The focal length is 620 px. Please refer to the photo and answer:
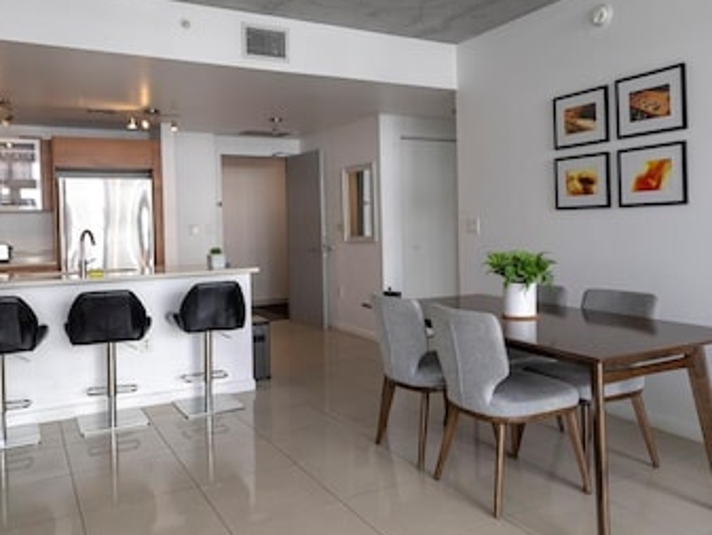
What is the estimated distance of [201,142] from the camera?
711cm

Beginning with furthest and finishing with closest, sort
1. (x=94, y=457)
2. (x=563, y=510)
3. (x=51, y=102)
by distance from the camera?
(x=51, y=102)
(x=94, y=457)
(x=563, y=510)

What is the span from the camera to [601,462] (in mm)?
2262

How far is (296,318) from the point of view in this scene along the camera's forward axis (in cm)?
791

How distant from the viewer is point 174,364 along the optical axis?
4494mm

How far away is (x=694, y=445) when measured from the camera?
132 inches

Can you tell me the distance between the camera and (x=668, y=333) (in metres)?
2.59

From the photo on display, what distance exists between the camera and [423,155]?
6.49 meters

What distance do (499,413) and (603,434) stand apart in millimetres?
465

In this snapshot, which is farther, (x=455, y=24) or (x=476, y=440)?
(x=455, y=24)

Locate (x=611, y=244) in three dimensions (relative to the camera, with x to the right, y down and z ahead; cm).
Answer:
(158, -15, 378)

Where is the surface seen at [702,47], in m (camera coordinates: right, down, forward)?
(1.84, -1.17, 3.17)

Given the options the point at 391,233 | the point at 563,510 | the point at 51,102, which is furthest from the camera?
the point at 391,233

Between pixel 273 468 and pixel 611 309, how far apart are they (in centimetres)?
192

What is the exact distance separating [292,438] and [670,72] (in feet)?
9.69

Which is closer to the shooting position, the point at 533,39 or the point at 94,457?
the point at 94,457

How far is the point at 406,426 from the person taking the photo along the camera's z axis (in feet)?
12.5

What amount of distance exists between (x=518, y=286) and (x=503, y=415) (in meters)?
0.70

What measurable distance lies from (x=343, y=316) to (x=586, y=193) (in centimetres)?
371

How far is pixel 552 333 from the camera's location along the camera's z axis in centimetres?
268

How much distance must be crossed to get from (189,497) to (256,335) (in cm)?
209

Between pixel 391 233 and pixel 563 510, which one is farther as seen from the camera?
pixel 391 233

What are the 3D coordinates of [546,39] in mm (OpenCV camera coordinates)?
(1294, -1554, 4103)
